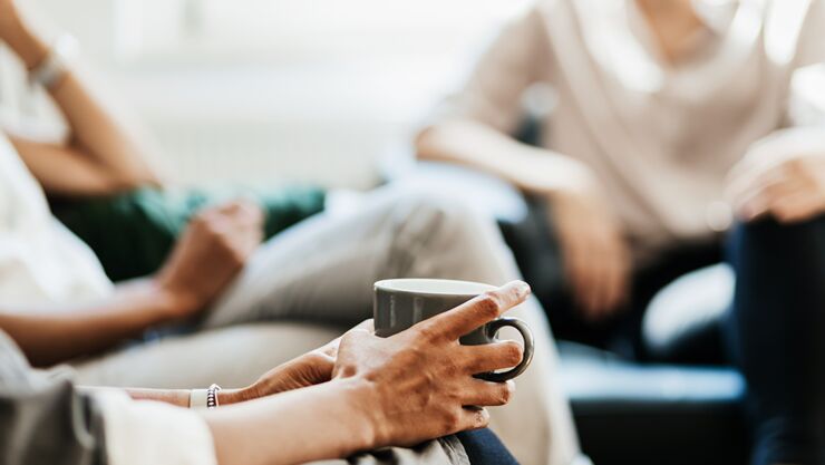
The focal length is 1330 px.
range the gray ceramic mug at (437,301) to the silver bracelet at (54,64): 0.79 metres
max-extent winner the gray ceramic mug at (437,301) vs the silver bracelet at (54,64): The gray ceramic mug
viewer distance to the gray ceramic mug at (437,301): 0.93 metres
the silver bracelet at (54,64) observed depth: 1.54 metres
